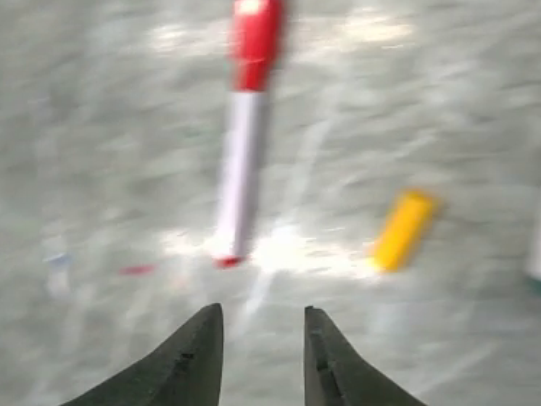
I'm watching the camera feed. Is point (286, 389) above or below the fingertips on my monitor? Below.
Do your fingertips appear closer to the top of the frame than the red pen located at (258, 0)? No.
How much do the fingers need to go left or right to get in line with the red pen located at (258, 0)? 0.3 cm left.
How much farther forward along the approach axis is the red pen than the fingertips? 11.5 cm.
